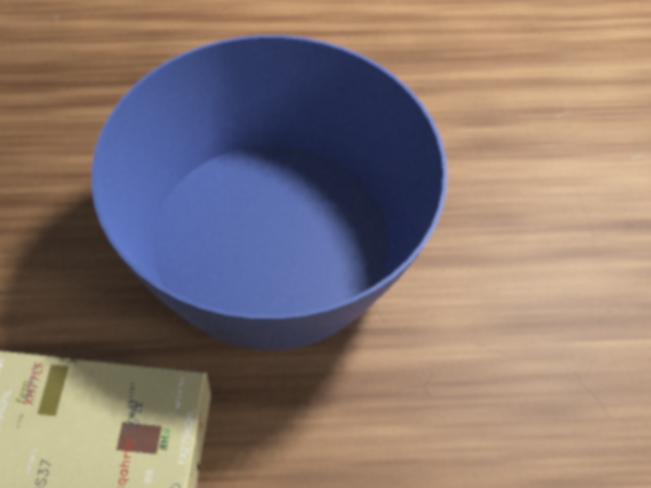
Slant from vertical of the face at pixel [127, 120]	11°
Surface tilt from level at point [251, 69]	76°
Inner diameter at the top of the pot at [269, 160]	117 mm
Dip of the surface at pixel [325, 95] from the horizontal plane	75°
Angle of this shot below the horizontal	58°
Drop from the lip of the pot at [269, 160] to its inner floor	48 mm
